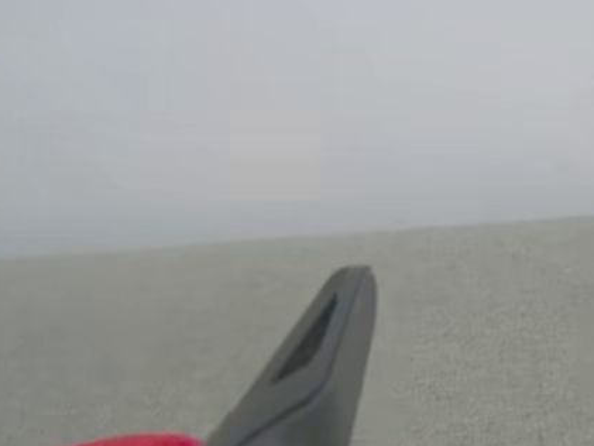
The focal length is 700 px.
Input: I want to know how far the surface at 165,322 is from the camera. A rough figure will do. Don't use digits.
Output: Forty-seven centimetres
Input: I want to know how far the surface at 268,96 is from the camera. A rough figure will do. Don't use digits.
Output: Sixty-five centimetres
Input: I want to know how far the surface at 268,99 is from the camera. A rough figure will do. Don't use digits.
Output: Sixty-five centimetres
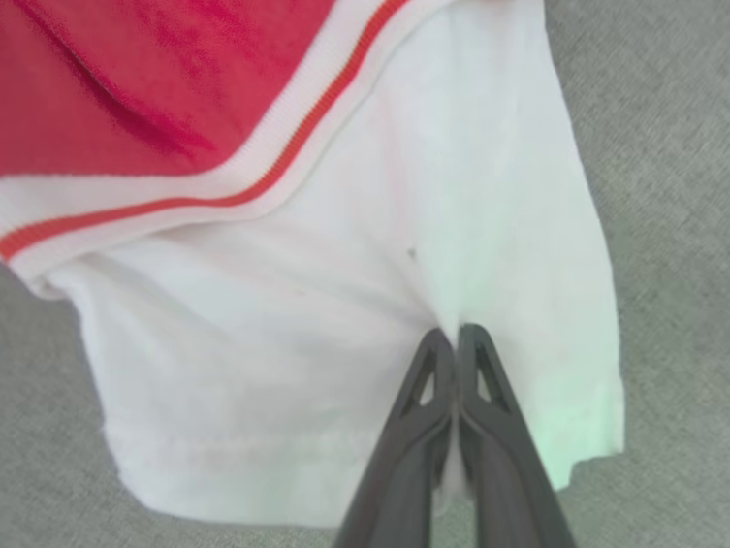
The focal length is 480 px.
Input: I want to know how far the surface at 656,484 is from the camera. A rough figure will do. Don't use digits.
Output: Fifteen centimetres
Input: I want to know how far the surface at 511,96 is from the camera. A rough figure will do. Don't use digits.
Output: Twelve centimetres
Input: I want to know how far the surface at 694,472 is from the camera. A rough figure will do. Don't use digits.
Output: Fourteen centimetres
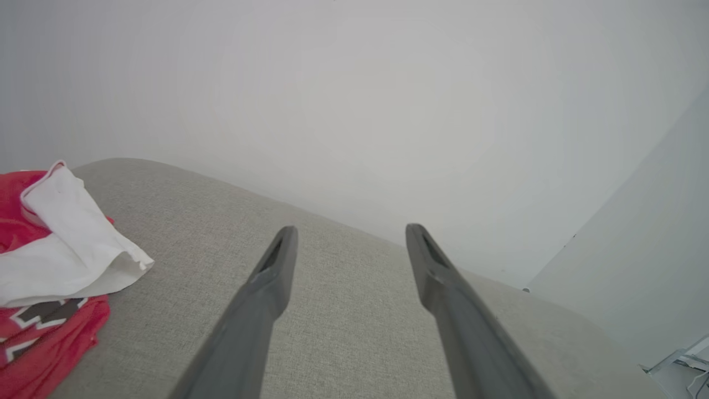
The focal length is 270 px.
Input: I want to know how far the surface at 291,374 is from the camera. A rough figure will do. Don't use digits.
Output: Twenty-three centimetres
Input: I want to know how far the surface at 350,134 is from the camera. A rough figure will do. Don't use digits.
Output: Fifty-seven centimetres
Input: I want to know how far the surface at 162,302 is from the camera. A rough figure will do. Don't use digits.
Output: Twenty-four centimetres
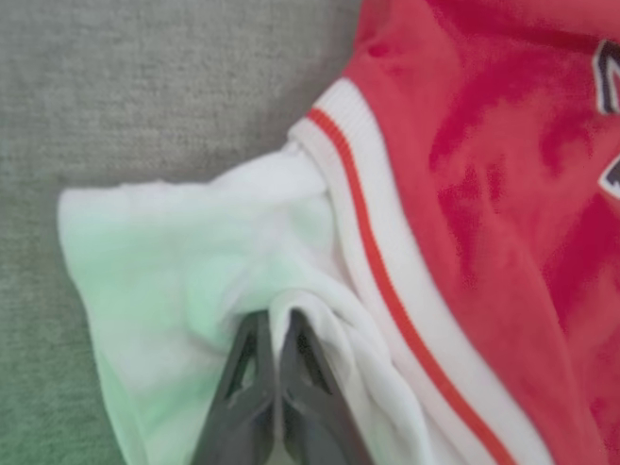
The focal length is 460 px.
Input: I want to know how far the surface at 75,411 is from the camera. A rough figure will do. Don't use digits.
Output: Nine centimetres
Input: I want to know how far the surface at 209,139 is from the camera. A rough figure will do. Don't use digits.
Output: Ten centimetres
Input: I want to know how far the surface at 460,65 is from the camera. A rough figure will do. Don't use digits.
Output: Eleven centimetres
